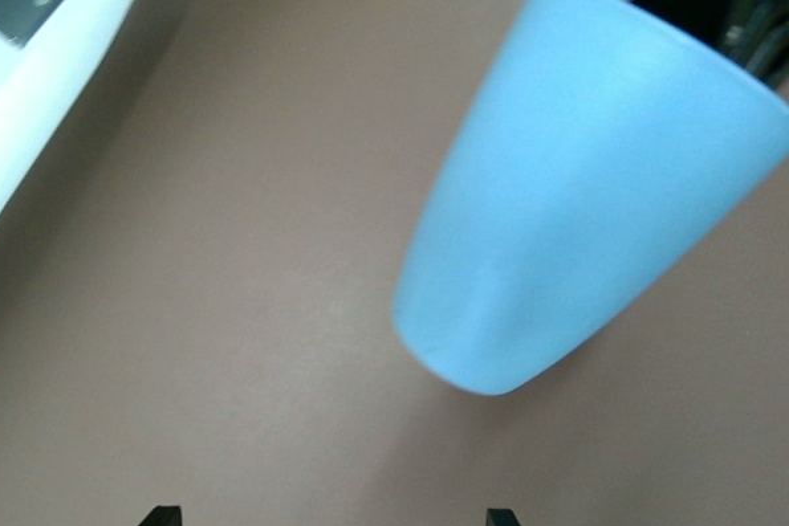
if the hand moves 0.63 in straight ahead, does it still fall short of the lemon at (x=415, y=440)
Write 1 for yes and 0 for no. This photo doesn't show any lemon.
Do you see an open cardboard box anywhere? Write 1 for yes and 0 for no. 0
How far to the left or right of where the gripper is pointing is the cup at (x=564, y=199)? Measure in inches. 3.2 in right
